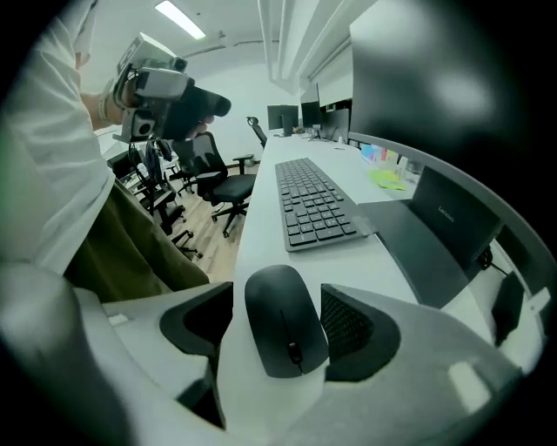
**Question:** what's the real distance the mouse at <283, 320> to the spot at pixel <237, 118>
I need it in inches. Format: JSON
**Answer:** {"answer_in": 142.5}

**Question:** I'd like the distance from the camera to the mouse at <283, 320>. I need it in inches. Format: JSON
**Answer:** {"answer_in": 3.8}

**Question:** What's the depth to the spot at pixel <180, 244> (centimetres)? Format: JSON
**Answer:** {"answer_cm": 134.7}

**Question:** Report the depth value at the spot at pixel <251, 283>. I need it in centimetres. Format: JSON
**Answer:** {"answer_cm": 13.1}

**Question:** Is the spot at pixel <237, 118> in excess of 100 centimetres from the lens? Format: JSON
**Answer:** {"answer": true}

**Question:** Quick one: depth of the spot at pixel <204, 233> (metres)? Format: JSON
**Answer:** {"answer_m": 1.443}

